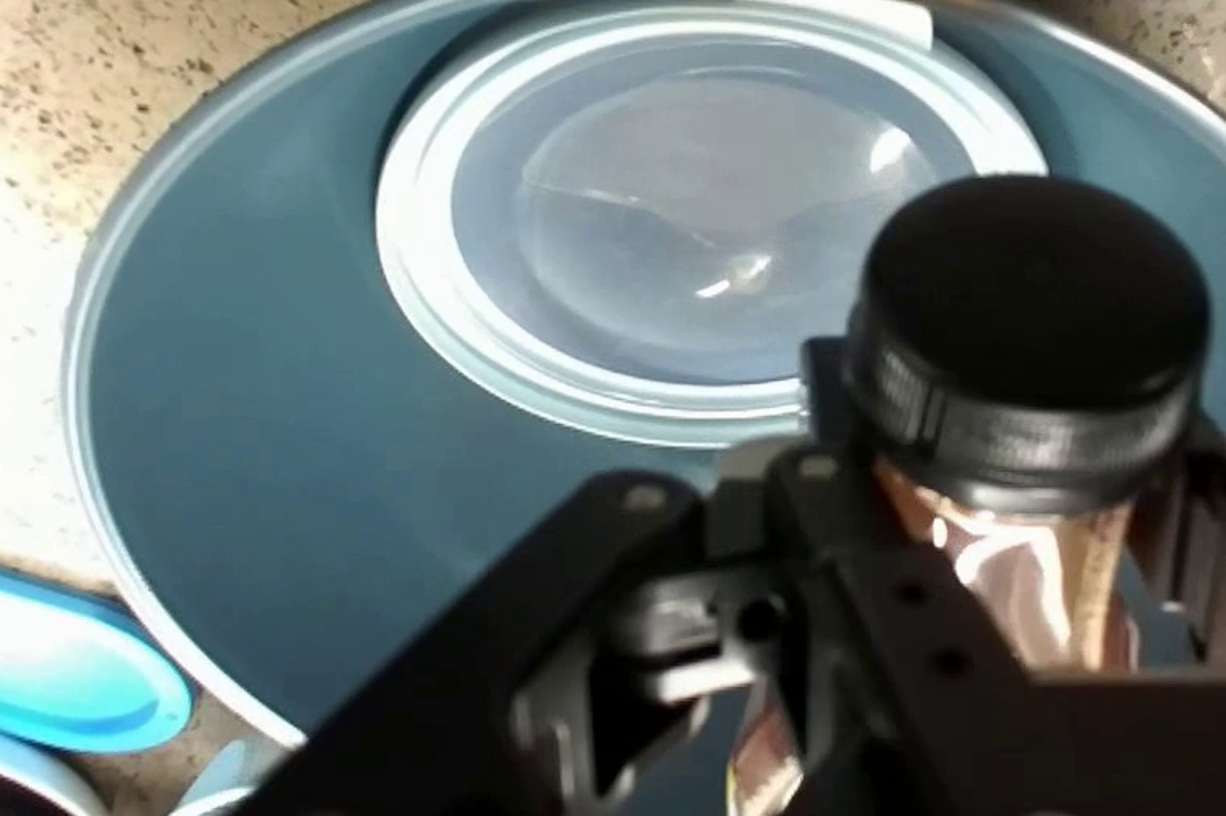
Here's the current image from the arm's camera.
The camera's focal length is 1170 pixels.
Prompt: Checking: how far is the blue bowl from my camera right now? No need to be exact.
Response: It's about 30 cm away.

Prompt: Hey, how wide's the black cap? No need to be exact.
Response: roughly 4 cm

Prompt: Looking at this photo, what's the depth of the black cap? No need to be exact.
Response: Roughly 14 cm.

